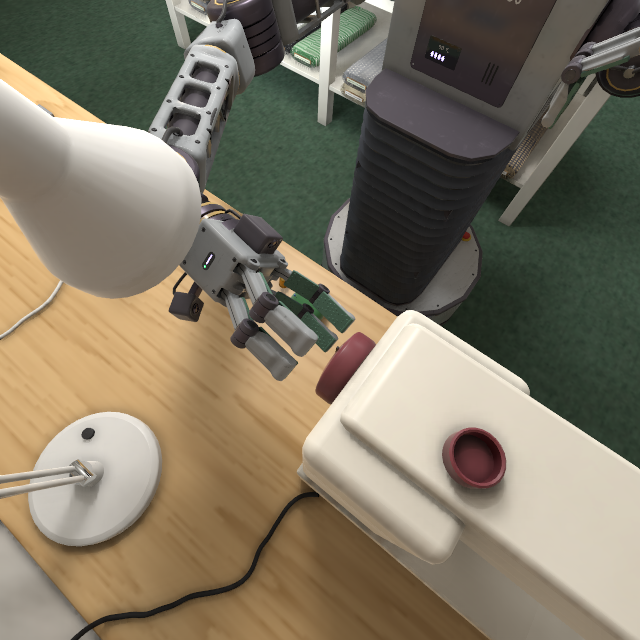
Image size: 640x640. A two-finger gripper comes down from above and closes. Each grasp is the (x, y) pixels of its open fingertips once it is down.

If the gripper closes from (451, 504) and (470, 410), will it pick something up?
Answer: Yes

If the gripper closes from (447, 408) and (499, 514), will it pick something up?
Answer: Yes

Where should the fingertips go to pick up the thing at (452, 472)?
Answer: [[455, 414], [486, 507]]

